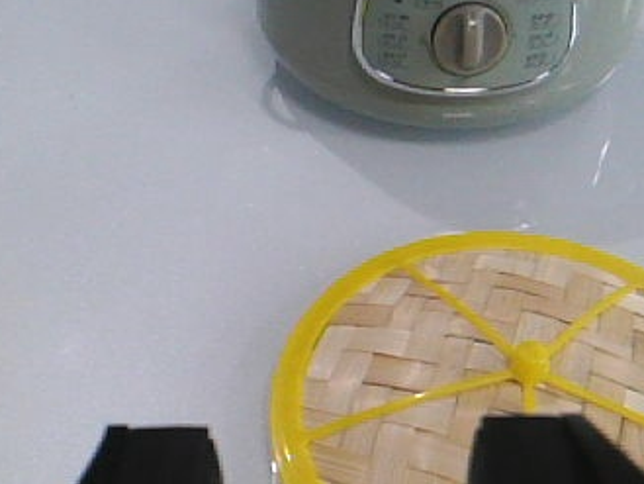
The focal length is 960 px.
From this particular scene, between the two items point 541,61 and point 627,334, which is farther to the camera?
point 541,61

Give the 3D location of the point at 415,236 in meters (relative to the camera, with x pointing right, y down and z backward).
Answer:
(0.051, -0.003, -0.524)

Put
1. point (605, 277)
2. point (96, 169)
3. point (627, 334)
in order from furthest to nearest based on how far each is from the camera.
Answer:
point (96, 169) > point (605, 277) > point (627, 334)

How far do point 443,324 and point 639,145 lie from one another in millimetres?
219

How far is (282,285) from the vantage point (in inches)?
19.61

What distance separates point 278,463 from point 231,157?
0.736 ft

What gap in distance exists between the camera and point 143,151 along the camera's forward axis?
0.576 meters

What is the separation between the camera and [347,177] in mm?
559

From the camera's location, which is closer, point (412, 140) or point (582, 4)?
point (582, 4)

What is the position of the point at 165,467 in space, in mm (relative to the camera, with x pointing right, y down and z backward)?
(-16, 24, -101)

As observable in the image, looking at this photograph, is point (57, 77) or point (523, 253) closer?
point (523, 253)

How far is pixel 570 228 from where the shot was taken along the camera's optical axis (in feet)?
1.733

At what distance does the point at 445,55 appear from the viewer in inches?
20.19

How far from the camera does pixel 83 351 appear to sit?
0.466m

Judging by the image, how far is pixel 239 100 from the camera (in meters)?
0.612

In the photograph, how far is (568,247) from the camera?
489 millimetres

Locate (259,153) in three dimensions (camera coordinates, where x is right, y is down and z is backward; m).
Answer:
(-0.037, -0.053, -0.575)

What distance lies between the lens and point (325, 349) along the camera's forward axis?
438 millimetres

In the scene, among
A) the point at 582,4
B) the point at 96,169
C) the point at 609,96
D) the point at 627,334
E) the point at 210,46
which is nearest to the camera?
the point at 627,334

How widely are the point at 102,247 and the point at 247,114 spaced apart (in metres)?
0.138

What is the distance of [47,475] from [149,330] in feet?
0.288

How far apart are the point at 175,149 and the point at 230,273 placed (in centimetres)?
10.9

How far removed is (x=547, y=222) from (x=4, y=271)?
0.957ft
